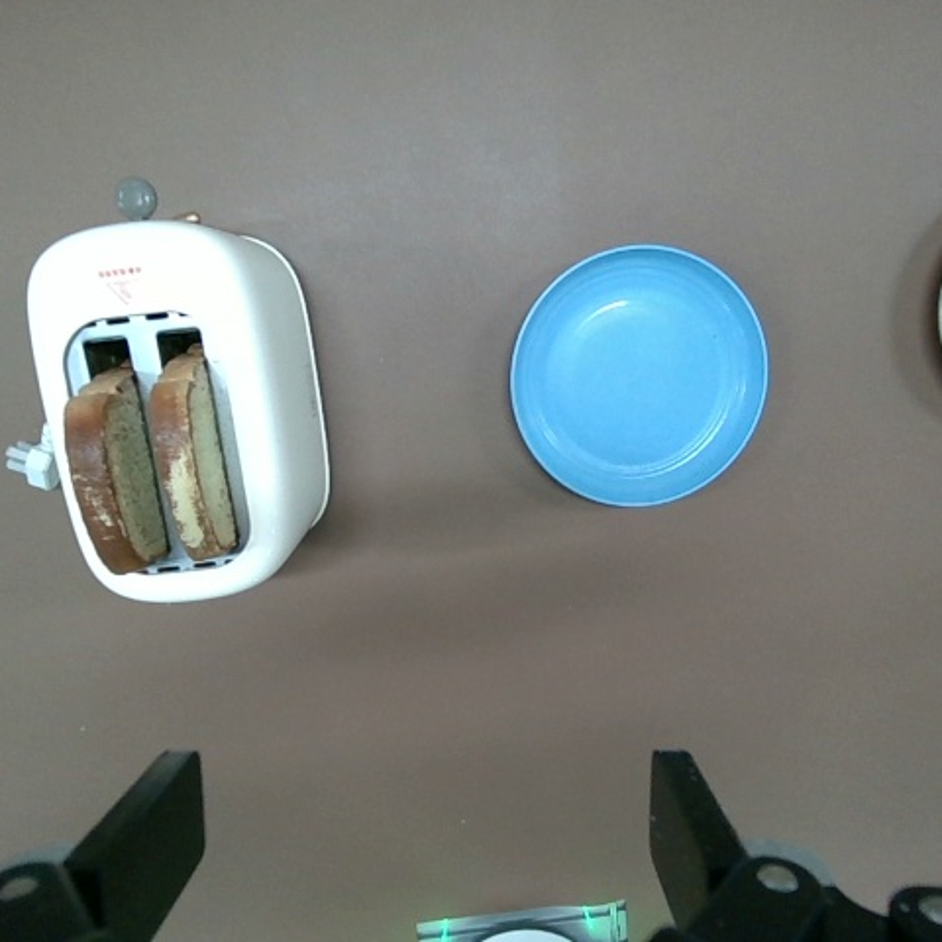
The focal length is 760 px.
Question: How wide does the blue plate located at 638,371 measure? Round it.
Answer: 8 in.

